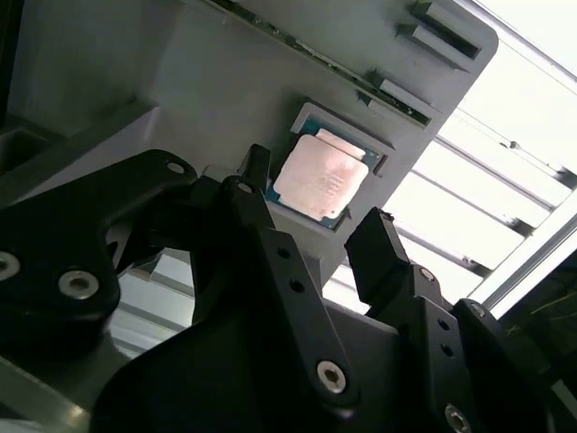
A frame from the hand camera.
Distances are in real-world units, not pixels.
the point at (418, 198) to the point at (470, 251) straight line	5.8 centimetres
the point at (91, 222) to the point at (112, 18) straight line	15.4 centimetres
the point at (394, 139) to the point at (44, 111) straight line	19.6 centimetres
